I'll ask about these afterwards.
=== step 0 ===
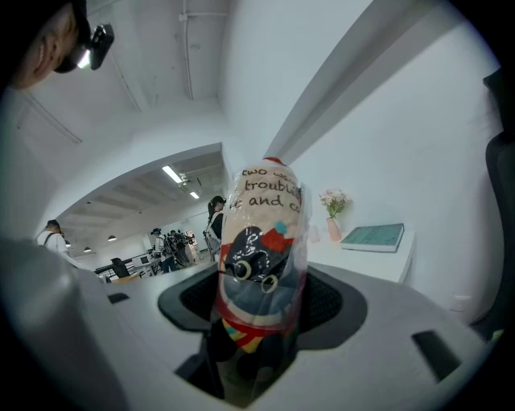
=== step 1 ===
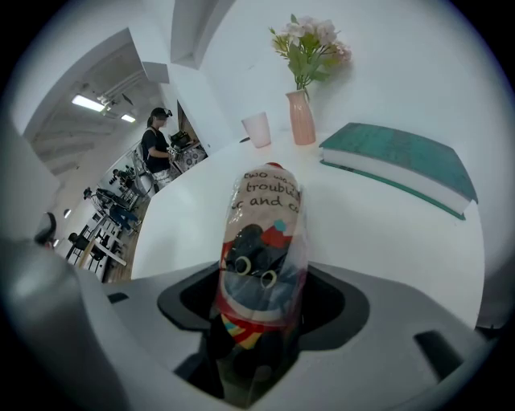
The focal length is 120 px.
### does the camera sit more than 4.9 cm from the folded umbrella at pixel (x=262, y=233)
Yes.

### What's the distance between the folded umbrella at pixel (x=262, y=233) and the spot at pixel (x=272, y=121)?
53.6 cm.

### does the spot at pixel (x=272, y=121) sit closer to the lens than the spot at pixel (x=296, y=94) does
No.

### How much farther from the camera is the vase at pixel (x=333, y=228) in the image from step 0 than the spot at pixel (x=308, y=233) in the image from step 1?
46.7 cm.

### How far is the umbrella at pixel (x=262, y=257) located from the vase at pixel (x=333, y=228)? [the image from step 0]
68.2 cm.

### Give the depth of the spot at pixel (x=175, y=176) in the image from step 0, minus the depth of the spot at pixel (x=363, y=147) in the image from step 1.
297.6 cm.

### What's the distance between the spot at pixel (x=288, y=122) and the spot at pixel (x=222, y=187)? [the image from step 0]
477.2 cm.

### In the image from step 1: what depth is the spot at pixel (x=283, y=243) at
7.5 cm.

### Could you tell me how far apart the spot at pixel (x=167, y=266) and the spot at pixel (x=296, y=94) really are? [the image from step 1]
42.2 cm.

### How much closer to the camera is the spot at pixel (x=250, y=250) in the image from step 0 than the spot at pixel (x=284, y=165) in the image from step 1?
17.9 cm.

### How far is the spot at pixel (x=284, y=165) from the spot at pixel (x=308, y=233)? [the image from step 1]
16.5 cm.

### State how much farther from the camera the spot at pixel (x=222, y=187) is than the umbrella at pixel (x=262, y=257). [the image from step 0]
499.3 cm.

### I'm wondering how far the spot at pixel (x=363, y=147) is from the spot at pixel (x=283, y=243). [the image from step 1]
20.2 cm.

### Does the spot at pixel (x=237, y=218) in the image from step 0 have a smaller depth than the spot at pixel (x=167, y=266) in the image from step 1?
Yes.

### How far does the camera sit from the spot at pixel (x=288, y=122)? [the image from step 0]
61.1 cm.

